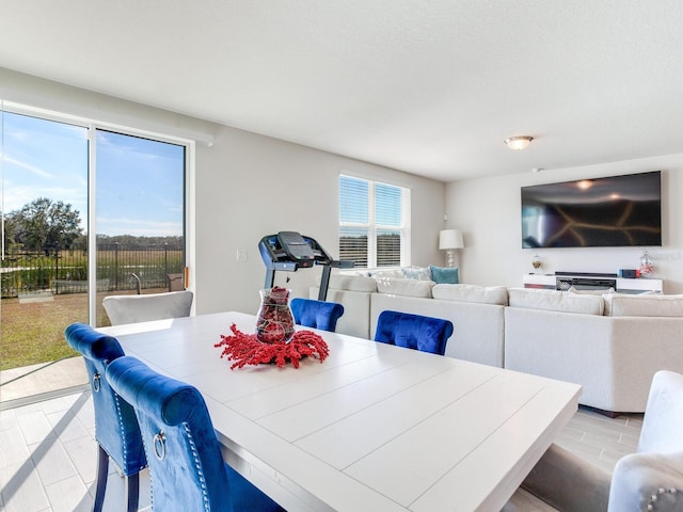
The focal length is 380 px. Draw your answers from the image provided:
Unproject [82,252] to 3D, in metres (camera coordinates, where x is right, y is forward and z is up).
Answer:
(-2.19, 3.17, 0.03)

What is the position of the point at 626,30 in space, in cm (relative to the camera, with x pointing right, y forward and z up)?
(166, 218, 131)

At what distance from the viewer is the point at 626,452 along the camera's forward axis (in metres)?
2.20

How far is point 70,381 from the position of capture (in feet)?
10.3

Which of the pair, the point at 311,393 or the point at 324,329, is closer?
the point at 311,393

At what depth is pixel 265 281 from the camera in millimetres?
3945

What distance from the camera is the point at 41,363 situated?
3.03 metres

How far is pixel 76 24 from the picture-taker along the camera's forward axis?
7.02ft

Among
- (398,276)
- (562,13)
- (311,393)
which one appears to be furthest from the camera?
(398,276)

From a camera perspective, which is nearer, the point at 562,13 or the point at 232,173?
the point at 562,13

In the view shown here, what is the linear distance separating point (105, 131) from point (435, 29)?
285 cm

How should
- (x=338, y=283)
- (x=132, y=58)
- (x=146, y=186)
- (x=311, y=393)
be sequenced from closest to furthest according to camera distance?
(x=311, y=393) → (x=132, y=58) → (x=146, y=186) → (x=338, y=283)

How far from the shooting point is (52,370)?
307cm

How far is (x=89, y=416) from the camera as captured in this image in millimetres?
2678

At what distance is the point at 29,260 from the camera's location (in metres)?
2.92

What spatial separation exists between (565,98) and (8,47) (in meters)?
4.10

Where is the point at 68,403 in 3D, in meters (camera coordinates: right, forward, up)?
(-2.09, 2.88, -1.13)

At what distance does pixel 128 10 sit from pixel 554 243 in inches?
241

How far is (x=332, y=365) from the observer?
1.45 meters

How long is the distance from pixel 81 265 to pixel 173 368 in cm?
236

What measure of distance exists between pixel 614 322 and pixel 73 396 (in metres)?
4.13

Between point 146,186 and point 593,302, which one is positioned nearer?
point 593,302

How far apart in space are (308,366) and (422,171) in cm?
526
